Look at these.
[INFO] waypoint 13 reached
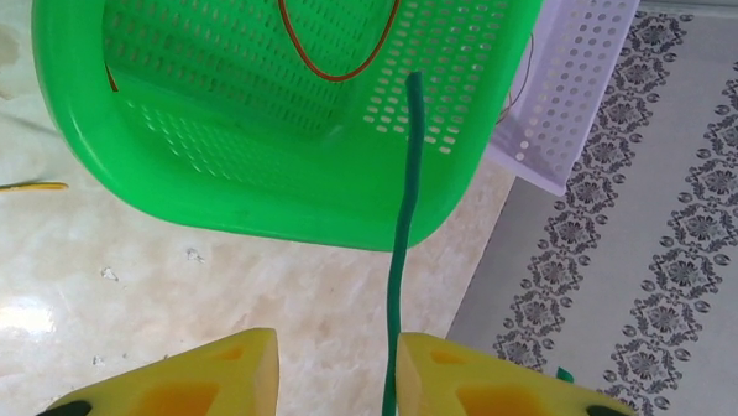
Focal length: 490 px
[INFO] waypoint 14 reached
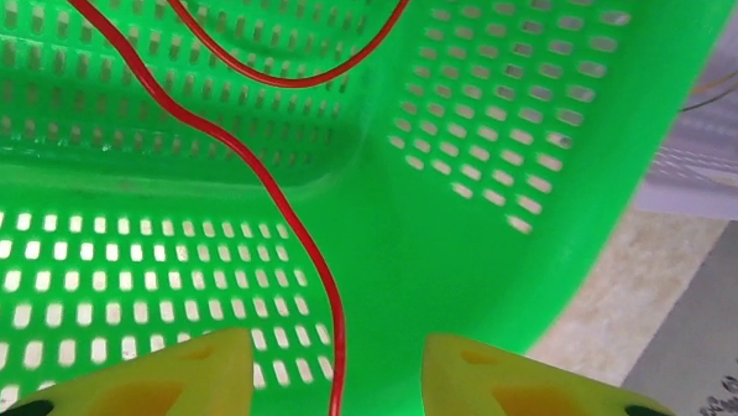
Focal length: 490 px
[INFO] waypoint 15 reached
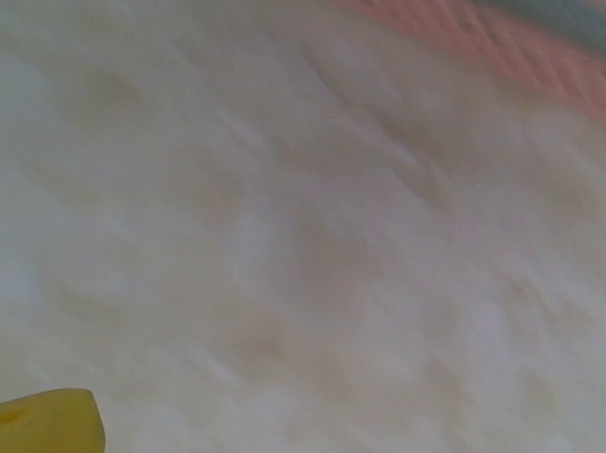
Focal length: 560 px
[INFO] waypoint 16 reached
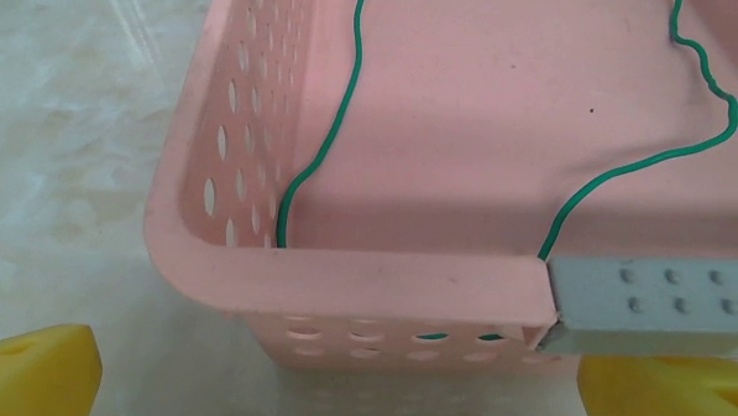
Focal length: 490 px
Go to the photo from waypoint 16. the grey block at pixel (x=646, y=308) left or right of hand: right
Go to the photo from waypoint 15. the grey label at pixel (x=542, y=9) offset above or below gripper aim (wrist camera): up: 2.1 inches
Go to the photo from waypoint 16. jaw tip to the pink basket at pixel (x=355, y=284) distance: 1.0 inches
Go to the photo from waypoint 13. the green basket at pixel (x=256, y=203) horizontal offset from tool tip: left: 1.3 inches
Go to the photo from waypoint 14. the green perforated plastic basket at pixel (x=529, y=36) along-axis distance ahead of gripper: 3.6 inches
